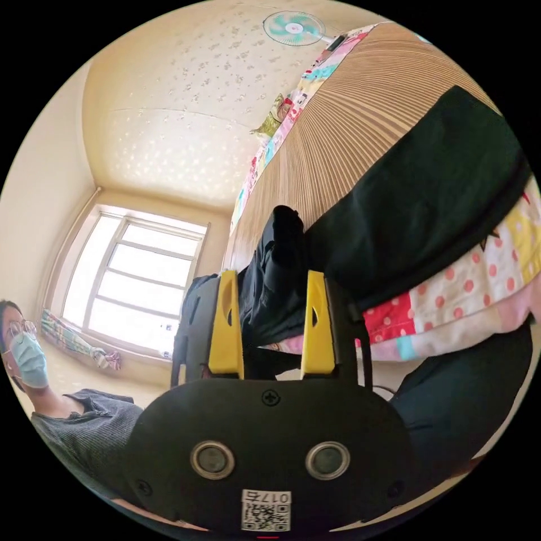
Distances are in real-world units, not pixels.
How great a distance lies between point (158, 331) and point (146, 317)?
0.205 metres

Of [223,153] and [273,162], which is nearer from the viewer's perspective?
[273,162]

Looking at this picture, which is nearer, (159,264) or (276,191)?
(276,191)

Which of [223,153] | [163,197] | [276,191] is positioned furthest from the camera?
[163,197]

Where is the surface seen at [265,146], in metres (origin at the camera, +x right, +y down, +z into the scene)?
(-0.041, -0.967, 0.949)

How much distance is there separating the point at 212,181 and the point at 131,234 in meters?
1.297

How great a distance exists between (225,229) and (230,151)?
0.943 m

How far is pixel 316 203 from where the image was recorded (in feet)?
0.805

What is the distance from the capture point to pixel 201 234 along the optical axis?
1895mm

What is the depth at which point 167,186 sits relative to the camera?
1494 mm

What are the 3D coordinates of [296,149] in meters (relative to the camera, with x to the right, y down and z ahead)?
(0.079, -0.403, 0.405)

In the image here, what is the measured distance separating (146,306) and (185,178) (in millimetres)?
1478

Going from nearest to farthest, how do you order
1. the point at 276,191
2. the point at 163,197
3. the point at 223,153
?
the point at 276,191 → the point at 223,153 → the point at 163,197

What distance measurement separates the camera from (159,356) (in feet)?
4.152

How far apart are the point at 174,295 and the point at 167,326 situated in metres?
0.362

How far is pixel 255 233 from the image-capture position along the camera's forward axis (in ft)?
1.915

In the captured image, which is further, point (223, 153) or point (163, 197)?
point (163, 197)

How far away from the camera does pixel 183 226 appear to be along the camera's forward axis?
70.57 inches

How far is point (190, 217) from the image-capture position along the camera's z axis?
1.768 m

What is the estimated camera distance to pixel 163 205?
5.375 ft

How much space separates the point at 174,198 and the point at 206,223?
0.563 m

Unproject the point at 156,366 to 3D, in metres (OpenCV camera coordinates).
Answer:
(-1.127, 0.881, 1.161)

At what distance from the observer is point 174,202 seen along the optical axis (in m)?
1.707
